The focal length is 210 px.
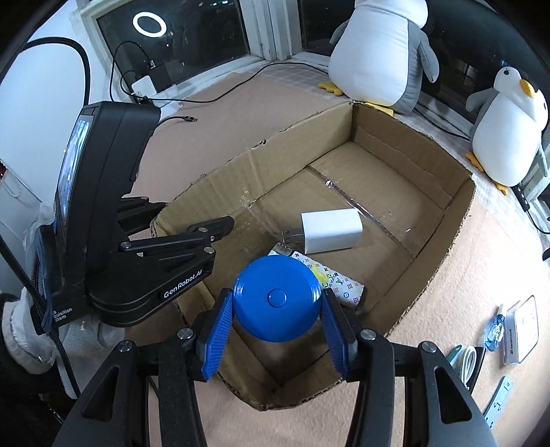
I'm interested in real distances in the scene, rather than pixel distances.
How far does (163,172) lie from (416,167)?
0.34m

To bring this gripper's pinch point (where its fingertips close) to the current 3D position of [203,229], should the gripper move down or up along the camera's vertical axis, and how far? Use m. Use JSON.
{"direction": "up", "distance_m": 0.044}

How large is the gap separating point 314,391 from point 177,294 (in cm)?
9.3

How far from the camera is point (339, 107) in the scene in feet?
0.65

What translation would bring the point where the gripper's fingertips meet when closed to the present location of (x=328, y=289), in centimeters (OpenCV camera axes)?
(2.8, -0.8, -1.5)

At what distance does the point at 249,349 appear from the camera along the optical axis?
154mm

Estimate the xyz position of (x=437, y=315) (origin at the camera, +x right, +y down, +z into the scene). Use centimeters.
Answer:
(15.2, 7.2, 14.7)

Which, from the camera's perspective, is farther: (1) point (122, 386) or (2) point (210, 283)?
(2) point (210, 283)

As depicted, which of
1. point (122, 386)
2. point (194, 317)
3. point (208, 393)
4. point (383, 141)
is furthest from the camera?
point (383, 141)

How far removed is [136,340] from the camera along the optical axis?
0.17 metres

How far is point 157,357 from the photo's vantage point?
6.3cm

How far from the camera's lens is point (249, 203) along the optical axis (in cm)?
21.9

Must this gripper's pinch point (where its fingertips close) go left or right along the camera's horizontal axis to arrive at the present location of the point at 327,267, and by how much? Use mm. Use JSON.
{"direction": "right", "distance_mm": 40}

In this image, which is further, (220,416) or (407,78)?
(407,78)

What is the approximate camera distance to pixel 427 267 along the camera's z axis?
0.402ft

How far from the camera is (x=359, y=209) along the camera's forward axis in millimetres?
200

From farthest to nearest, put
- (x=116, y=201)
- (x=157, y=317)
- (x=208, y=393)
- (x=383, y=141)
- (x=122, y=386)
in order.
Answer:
(x=383, y=141), (x=157, y=317), (x=208, y=393), (x=116, y=201), (x=122, y=386)

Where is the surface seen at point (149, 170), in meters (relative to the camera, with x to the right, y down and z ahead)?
(-0.206, -0.111, 0.286)

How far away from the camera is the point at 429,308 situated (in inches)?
5.97

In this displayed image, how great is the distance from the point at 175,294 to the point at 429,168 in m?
0.26

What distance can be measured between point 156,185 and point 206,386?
26.4 centimetres

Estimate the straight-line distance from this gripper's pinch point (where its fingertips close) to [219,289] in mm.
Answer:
76

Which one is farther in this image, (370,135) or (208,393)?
(370,135)

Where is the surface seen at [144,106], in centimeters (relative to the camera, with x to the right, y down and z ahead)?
(-5.4, -5.4, 6.2)

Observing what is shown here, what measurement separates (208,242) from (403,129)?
0.23 meters

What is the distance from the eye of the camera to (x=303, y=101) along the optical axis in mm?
316

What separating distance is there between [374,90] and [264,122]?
0.20 m
